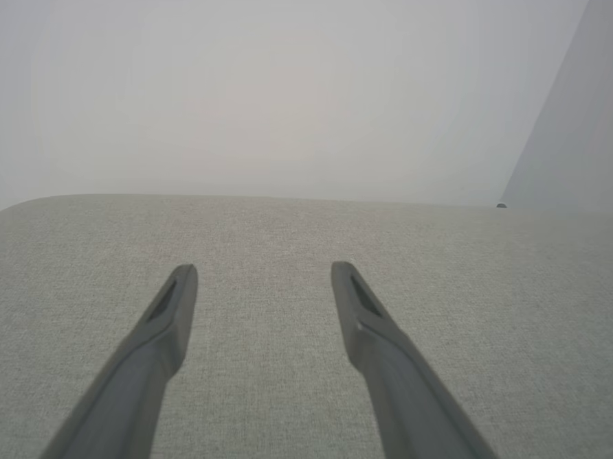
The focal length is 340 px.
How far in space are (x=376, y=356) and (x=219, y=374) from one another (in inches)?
7.42

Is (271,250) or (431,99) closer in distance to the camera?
(271,250)

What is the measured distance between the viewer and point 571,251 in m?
0.43

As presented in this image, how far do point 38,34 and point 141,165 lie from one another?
26.0 cm

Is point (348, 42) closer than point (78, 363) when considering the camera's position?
No

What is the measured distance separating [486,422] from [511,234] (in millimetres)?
285

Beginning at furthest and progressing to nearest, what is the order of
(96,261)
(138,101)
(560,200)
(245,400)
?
(560,200)
(138,101)
(96,261)
(245,400)

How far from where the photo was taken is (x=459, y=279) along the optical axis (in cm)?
35.0

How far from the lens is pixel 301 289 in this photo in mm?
308

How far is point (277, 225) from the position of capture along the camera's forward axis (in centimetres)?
40.6

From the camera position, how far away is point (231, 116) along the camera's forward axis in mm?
599

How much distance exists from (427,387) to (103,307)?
0.922ft

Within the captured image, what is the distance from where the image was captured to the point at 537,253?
0.42 metres

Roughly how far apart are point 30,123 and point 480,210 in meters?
0.76

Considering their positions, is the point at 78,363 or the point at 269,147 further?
the point at 269,147

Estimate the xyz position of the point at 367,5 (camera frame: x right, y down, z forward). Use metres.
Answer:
(0.100, -0.367, 0.538)

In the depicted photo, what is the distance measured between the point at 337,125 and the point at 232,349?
50.7cm

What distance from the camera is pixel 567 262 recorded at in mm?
408

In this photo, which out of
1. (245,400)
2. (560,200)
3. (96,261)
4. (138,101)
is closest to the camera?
(245,400)

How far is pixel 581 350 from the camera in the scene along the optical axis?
29.5 cm

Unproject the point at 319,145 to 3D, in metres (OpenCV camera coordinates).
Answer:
(0.026, -0.167, 0.662)

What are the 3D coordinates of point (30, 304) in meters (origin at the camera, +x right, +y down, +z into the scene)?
(-0.237, 0.066, 0.262)

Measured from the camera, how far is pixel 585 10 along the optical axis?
0.61 metres
